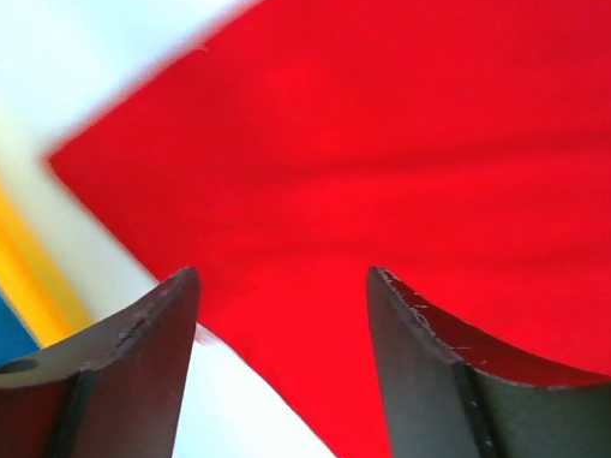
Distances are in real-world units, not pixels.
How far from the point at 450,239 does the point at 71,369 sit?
0.225 m

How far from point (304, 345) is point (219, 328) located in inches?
2.00

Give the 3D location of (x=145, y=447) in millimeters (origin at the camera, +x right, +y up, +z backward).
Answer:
(-33, -45, -95)

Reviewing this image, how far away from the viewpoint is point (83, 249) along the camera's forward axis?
25.9 centimetres

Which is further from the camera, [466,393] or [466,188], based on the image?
[466,188]

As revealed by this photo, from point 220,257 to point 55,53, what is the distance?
0.140 metres

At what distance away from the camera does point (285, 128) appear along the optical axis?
0.255m

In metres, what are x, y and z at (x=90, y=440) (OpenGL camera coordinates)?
(-0.032, -0.031, -0.068)

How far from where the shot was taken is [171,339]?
11.4 centimetres

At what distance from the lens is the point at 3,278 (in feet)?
0.687

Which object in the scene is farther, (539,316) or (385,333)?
(539,316)

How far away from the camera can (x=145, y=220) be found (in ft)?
0.847

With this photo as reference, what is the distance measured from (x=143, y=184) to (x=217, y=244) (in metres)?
0.053

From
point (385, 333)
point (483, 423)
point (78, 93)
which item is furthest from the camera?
point (78, 93)

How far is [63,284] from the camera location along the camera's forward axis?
0.255m

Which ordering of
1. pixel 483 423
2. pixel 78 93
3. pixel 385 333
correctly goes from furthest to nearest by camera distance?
pixel 78 93
pixel 385 333
pixel 483 423

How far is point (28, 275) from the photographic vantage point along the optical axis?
22.3cm

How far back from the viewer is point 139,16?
242mm

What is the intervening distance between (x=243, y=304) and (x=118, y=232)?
81 millimetres

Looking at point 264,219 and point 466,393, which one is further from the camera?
point 264,219

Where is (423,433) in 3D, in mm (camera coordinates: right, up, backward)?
(23, -40, -93)

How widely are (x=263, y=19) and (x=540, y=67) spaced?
14.9cm

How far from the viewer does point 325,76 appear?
253 millimetres
